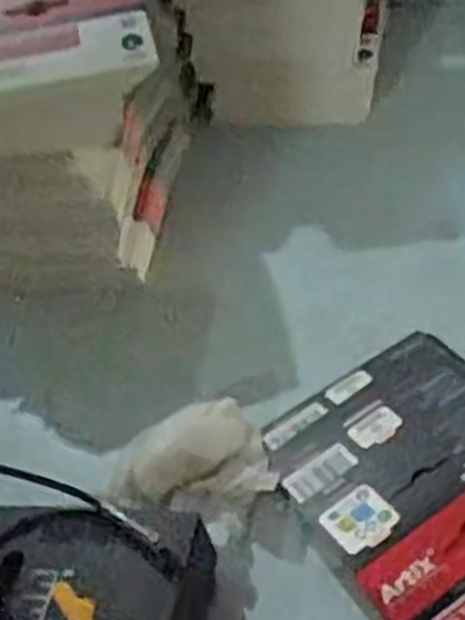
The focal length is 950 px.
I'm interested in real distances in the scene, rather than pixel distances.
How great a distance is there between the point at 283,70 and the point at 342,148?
5.8 centimetres

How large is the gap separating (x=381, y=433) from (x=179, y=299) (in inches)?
6.02

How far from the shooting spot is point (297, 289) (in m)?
0.519

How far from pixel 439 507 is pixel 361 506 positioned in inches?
1.27

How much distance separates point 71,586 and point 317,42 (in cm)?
34.7

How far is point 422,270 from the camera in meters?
0.496

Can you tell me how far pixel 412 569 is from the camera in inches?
14.43

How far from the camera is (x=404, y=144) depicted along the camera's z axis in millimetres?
559

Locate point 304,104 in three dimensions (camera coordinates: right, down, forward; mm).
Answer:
(45, -125, 582)

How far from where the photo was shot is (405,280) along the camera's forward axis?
1.608 ft

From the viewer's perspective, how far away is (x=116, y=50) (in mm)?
465

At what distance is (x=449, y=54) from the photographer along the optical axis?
61.9 cm

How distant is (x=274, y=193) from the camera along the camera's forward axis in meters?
0.553

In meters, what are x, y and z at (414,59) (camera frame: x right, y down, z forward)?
(0.118, -0.162, 0.613)

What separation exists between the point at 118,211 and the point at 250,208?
0.078 metres

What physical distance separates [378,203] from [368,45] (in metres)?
0.116

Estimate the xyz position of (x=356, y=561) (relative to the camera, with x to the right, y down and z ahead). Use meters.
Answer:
(0.049, 0.100, 0.374)

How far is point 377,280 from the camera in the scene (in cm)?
49.8
